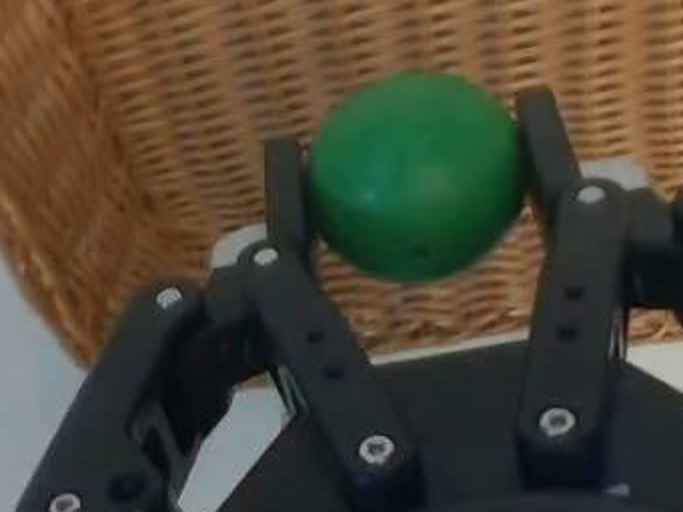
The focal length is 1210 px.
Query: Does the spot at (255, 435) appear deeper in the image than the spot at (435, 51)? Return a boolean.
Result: True
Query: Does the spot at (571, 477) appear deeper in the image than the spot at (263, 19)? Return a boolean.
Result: False
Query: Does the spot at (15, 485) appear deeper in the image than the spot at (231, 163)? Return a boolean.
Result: True
